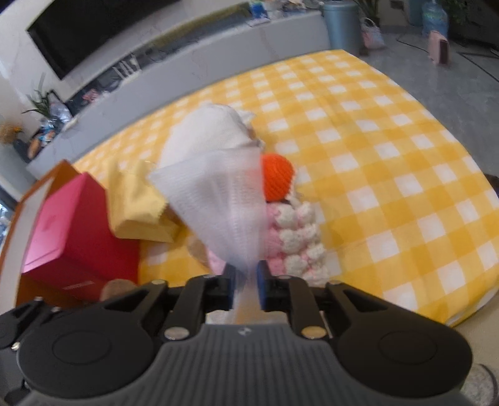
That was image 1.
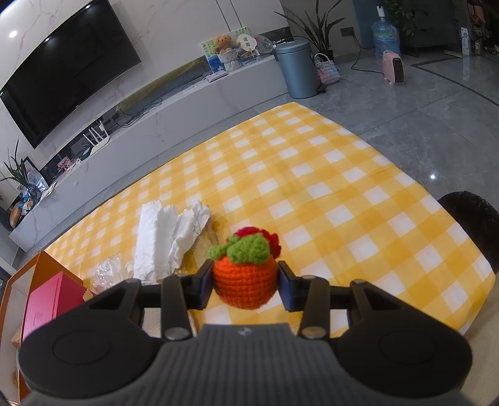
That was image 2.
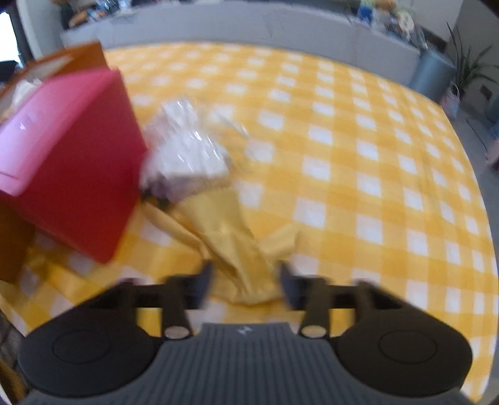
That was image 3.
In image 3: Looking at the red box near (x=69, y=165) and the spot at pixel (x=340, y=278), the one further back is the spot at pixel (x=340, y=278).
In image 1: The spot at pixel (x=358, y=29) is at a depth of 0.99 metres.
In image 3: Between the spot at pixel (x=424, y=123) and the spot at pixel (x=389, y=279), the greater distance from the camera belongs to the spot at pixel (x=424, y=123).
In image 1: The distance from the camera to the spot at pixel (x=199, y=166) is 0.13 metres.
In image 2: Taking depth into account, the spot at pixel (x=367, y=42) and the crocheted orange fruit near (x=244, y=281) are 2.52 metres apart.
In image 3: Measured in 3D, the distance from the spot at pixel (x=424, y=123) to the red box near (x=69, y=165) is 0.46 metres.
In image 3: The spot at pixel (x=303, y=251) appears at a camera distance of 0.18 metres.
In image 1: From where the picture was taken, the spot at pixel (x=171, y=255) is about 0.26 metres away.
